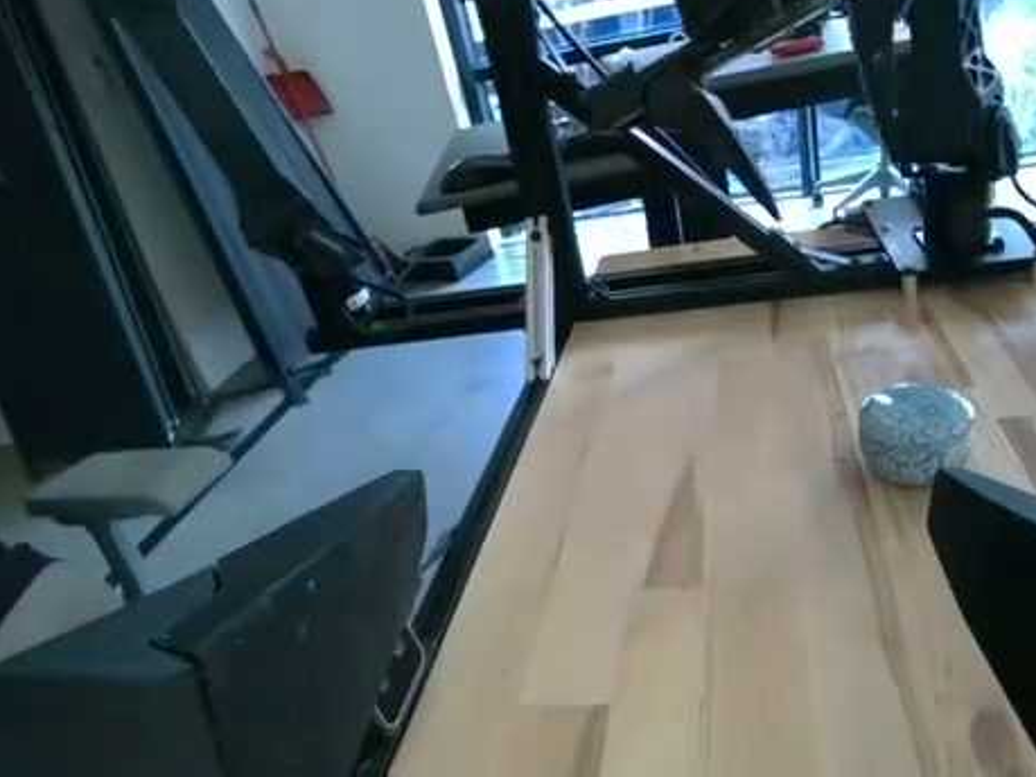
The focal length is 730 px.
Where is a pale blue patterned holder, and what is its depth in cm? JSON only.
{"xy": [917, 416], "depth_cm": 40.8}
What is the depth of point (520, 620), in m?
0.379
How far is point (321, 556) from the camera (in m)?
0.075
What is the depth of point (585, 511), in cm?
45.1
